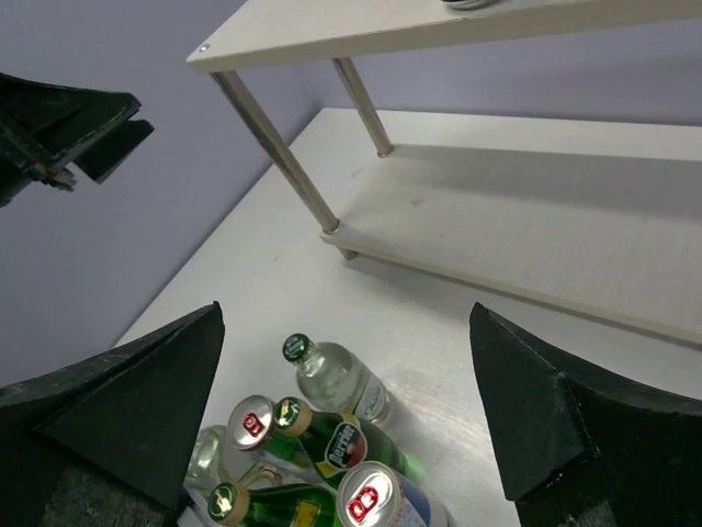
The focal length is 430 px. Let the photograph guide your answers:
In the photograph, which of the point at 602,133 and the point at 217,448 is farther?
the point at 602,133

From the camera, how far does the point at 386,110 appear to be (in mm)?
886

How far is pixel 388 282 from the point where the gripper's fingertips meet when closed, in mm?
450

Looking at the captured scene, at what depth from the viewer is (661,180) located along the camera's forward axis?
433 mm

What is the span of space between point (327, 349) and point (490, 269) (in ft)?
0.640

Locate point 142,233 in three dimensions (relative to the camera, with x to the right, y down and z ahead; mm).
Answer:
(-409, -52, 803)

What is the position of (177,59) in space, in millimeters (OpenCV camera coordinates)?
(-329, -362, 768)

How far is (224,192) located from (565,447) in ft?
2.978

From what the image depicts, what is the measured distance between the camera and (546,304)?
1.573 feet

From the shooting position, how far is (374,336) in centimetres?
55.5

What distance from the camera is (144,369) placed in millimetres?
95

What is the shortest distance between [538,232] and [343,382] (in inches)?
10.23

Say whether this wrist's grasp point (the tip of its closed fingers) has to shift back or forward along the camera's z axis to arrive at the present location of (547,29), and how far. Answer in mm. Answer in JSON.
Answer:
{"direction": "forward", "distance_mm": 69}

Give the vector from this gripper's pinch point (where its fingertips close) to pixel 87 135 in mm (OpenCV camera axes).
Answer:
(-204, -115, 178)

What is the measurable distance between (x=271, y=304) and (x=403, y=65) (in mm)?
473

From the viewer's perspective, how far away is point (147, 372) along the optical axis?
0.097 metres

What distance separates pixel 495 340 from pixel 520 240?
37.5 cm

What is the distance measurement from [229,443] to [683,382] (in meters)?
0.420

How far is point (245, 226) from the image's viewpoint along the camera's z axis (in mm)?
833

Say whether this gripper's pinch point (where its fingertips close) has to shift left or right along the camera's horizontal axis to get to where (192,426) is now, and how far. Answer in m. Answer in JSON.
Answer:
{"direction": "left", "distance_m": 0.042}

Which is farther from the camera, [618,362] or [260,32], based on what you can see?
[618,362]

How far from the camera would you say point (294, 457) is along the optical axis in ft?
1.374

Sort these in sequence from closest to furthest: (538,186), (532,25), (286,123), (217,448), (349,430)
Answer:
(532,25), (349,430), (217,448), (538,186), (286,123)

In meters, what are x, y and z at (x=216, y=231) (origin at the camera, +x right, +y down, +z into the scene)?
(-0.291, -0.061, 0.873)

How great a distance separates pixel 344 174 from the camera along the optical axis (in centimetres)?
78.9

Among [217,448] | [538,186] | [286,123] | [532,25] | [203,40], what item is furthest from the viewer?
[286,123]
